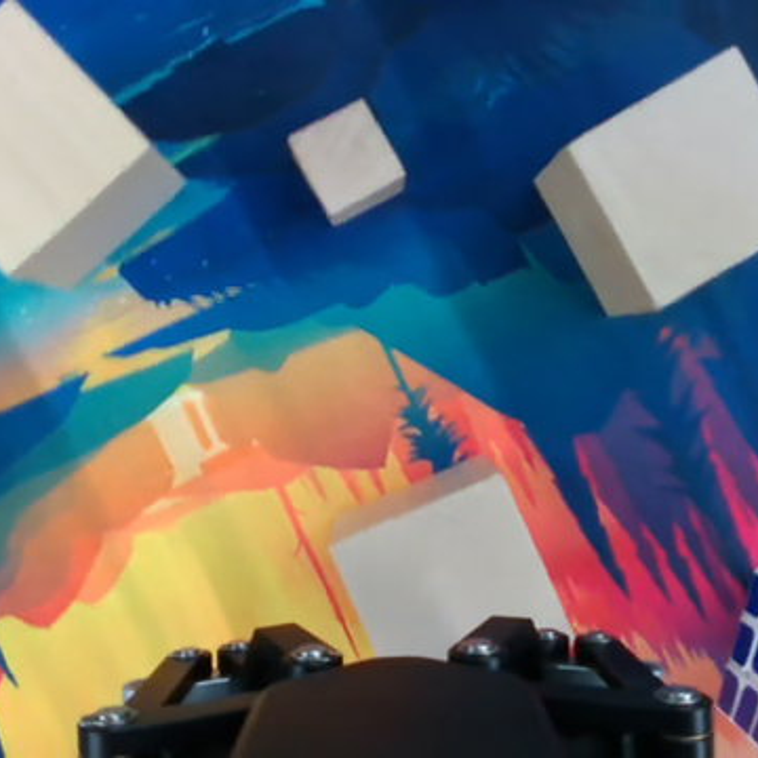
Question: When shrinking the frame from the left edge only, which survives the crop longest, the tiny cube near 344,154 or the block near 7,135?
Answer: the tiny cube

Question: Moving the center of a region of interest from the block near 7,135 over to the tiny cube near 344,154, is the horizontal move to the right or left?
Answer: right

